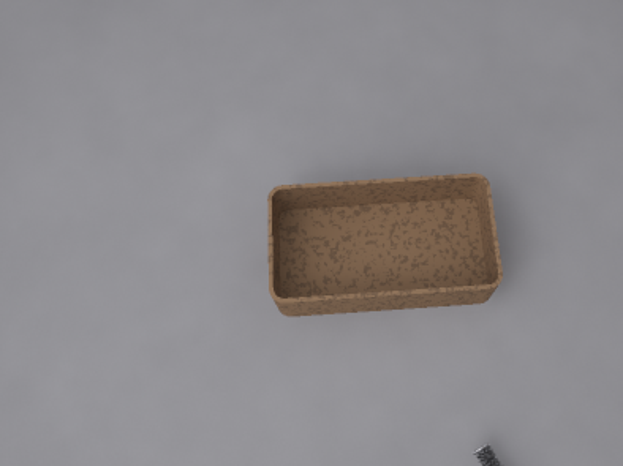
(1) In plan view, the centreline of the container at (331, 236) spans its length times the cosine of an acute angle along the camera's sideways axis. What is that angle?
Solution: approx. 2°
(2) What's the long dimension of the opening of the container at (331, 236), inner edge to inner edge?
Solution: approx. 89 mm
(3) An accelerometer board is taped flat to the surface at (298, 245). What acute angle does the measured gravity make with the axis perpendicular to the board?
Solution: approx. 0°
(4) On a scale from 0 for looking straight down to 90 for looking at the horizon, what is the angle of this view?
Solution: approx. 19°
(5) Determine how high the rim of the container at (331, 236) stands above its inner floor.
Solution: approx. 26 mm
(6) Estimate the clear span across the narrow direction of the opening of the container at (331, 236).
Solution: approx. 46 mm
